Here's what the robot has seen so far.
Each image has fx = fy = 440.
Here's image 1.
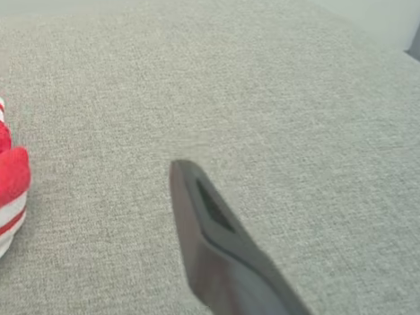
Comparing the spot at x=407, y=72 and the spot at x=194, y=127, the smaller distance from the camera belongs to the spot at x=194, y=127.
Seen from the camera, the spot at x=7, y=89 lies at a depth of 28.4 cm.
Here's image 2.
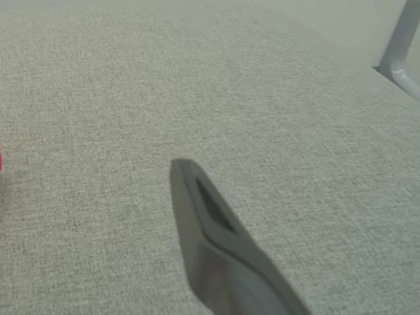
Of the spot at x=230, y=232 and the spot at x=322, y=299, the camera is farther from the spot at x=322, y=299.
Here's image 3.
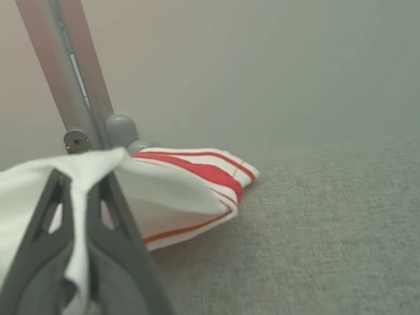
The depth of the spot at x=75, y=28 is 49.6 cm.
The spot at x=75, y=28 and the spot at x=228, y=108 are 20.9 cm apart.
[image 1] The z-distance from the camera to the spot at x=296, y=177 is 26.0 cm.
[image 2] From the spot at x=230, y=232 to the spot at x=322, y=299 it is 14.2 cm.
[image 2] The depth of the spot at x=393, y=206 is 27.3 cm.
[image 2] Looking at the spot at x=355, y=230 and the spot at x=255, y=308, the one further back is the spot at x=355, y=230.
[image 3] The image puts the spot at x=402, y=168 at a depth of 27.6 cm.
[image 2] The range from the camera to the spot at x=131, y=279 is 19.7 cm.
